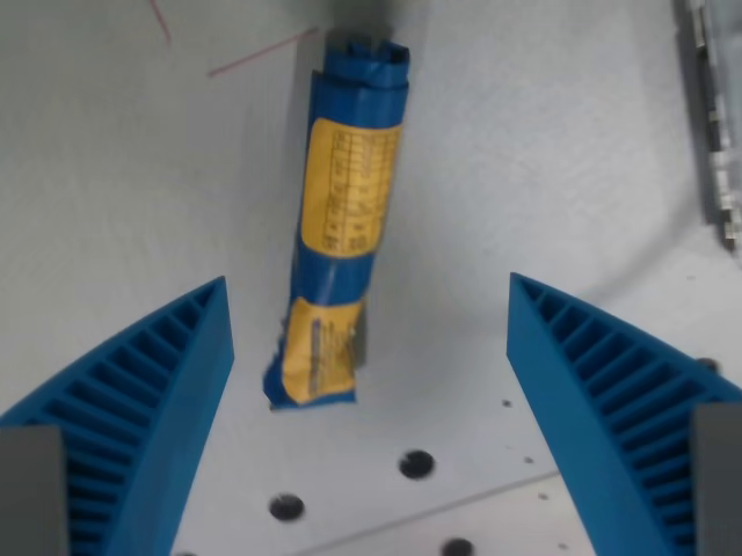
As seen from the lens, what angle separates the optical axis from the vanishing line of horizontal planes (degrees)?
approx. 64 degrees
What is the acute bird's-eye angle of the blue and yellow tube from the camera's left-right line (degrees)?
approx. 81 degrees
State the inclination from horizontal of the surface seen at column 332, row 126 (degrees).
approx. 37 degrees
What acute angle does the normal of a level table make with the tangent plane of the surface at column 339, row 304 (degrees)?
approx. 74 degrees
